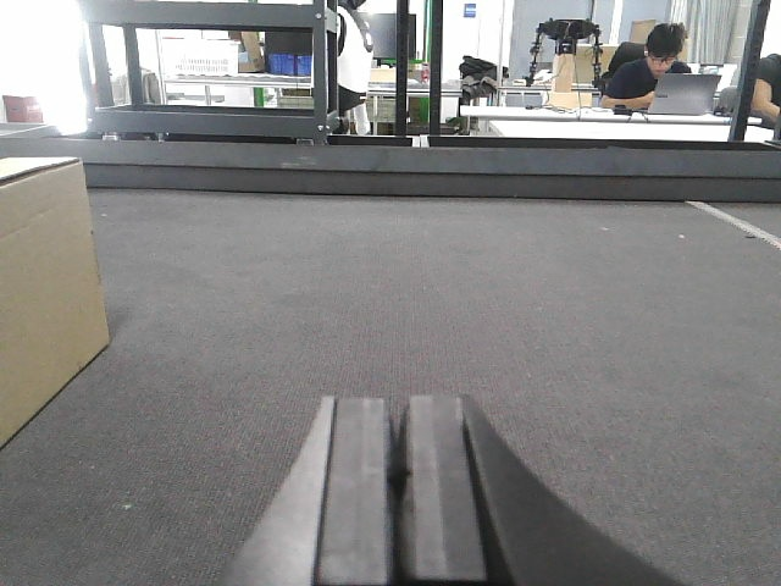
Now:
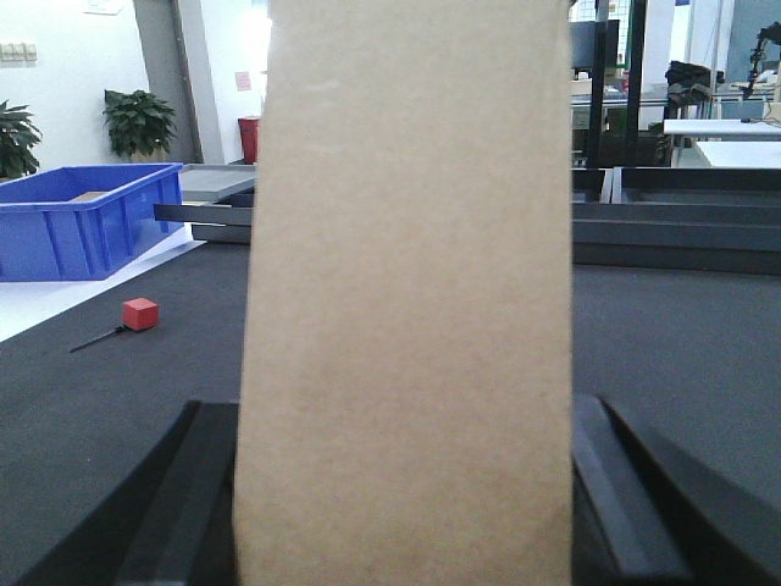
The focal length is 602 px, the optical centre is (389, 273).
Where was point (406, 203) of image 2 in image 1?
out of view
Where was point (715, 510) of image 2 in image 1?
on the gripper
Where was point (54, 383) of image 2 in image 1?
out of view
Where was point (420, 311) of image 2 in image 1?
out of view
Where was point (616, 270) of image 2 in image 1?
[434, 199]
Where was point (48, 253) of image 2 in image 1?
out of view
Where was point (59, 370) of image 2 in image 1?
out of view
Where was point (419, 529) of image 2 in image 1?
out of view
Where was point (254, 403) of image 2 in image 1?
out of view
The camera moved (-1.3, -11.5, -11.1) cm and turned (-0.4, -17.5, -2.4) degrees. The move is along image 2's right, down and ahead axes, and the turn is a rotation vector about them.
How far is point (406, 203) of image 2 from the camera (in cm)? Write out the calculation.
In image 1: out of view, so can't triangulate
Depth ≈ 8.7 cm
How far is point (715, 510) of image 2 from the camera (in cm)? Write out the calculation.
In image 1: it moves with the camera, so can't triangulate
Depth ≈ 7.2 cm
